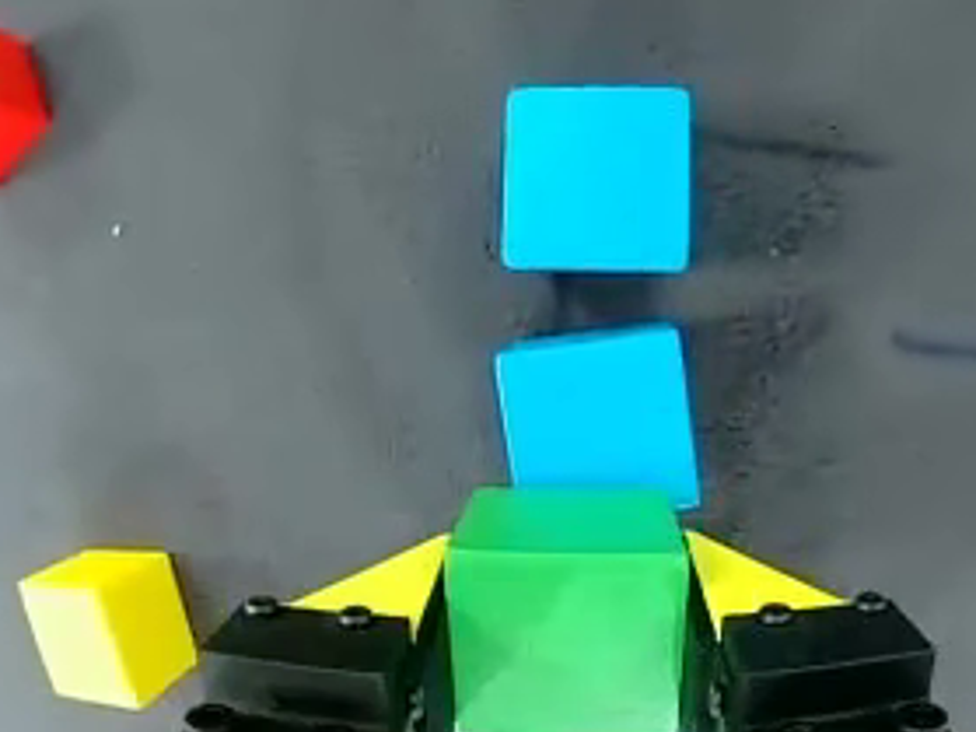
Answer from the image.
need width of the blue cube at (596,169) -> 1.2 inches
